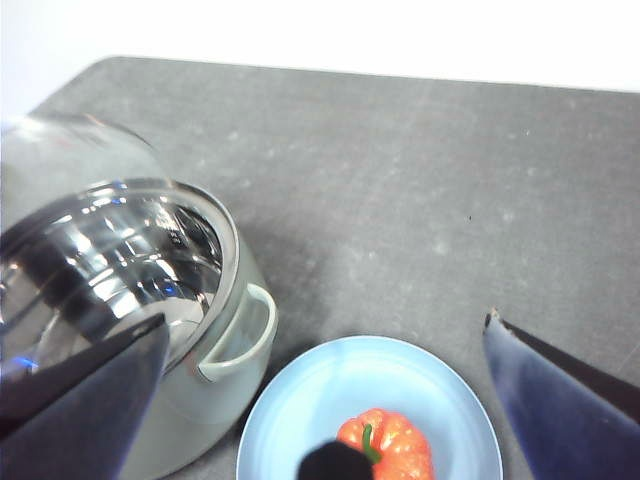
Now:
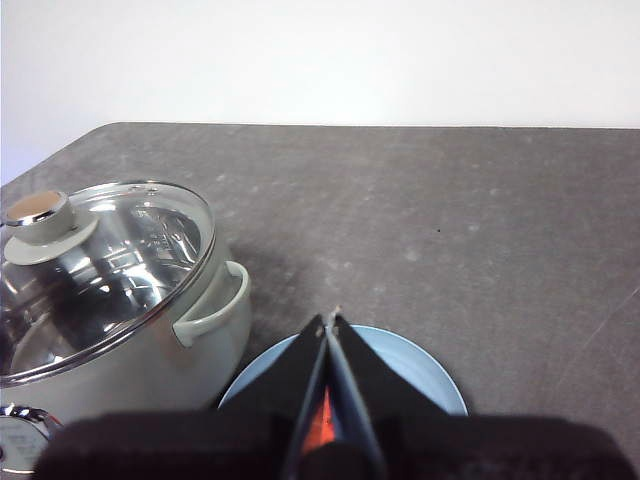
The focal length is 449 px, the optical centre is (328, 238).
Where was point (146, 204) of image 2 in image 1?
[160, 199]
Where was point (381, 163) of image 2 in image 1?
[408, 127]
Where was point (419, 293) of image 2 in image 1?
[448, 294]
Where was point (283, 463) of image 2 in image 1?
on the gripper
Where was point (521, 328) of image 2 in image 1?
[554, 343]
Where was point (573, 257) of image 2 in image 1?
[614, 260]
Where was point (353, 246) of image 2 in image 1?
[378, 232]
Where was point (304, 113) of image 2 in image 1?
[322, 57]
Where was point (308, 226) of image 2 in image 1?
[329, 204]
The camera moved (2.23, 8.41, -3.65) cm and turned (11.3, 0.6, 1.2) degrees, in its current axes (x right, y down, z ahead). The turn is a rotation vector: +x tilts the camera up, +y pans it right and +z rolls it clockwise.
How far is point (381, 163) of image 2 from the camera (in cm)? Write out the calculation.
In image 1: (408, 127)
Lens distortion: small
With the camera's turn undone = (408, 127) rotated by (-11.3, -0.6, -1.2) degrees = (400, 216)
Parallax in y = 216 − 163 = 53 px
Pixels from centre = 216 − 238 = -22 px
Depth = (focal length × move down − pixels from centre × move ahead) ÷ parallax = (449 × 8.41 − (-22) × (-3.65)) ÷ 53 = (3776.09 − 80.3) ÷ 53 = 3695.79 ÷ 53 = 69.7 cm
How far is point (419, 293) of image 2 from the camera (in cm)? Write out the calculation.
In image 1: (448, 294)
Lens distortion: small
With the camera's turn undone = (448, 294) rotated by (-11.3, -0.6, -1.2) degrees = (450, 384)
Parallax in y = 384 − 293 = 91 px
Pixels from centre = 384 − 238 = 146 px
Depth = (focal length × move down − pixels from centre × move ahead) ÷ parallax = (449 × 8.41 − 146 × (-3.65)) ÷ 91 = (3776.09 − (-532.9)) ÷ 91 = 4308.99 ÷ 91 = 47.4 cm
